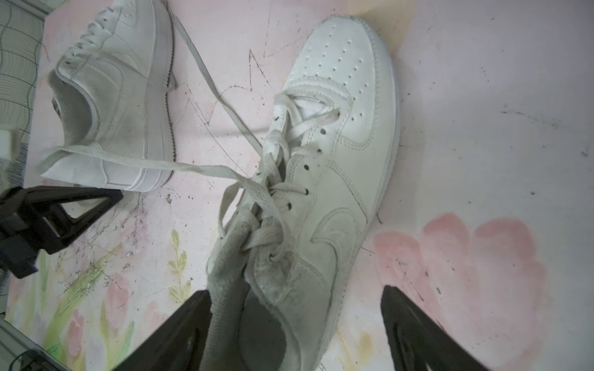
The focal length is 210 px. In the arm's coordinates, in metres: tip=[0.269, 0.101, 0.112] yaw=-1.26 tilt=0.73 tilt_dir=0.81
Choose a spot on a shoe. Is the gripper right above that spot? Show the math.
Shoe: pixel (108, 80)
Spot straight below the gripper: (339, 260)
Gap right in the image ≈ -0.233 m
Gap up in the image ≈ 0.173 m
Image right, in the arm's axes = (cos(yaw), sin(yaw)) = (cos(-1.26), sin(-1.26)) = (0.306, -0.952)
Image up, in the arm's axes = (-sin(yaw), cos(yaw)) = (0.952, 0.306)
Move = gap right × image right + gap up × image up = -0.233 × (0.306, -0.952) + 0.173 × (0.952, 0.306) = (0.093, 0.275) m
New position = tip + move = (0.269, 0.101) + (0.093, 0.275) = (0.362, 0.376) m
Length of the move = √(0.093² + 0.275²) = 0.290 m
Lined up (within 0.02 m)? 0.290 ≥ 0.02, so no
